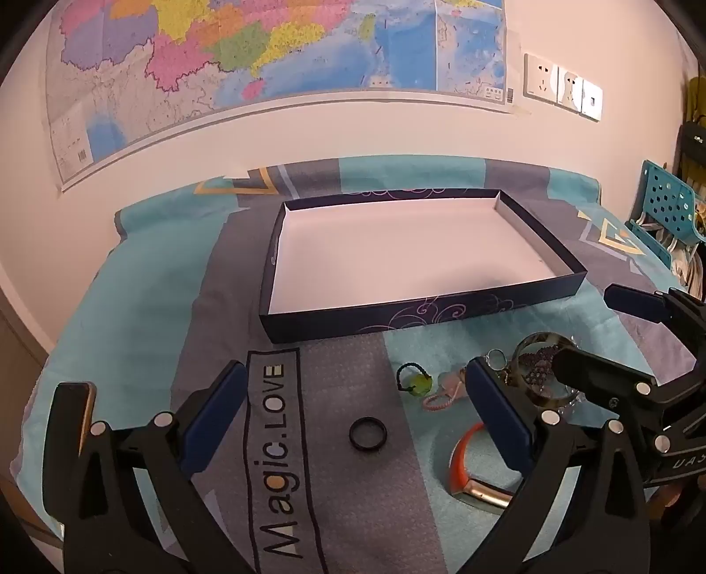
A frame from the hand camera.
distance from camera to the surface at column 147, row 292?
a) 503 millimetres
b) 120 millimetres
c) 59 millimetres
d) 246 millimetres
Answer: d
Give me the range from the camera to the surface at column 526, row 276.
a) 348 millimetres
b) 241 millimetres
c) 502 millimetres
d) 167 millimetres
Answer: b
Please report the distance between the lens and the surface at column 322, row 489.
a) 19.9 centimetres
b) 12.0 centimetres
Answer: b
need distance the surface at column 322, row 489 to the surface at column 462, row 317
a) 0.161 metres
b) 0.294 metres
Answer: a
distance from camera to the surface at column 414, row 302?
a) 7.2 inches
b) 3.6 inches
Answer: a
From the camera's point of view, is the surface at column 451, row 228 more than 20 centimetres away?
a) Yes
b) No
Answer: a
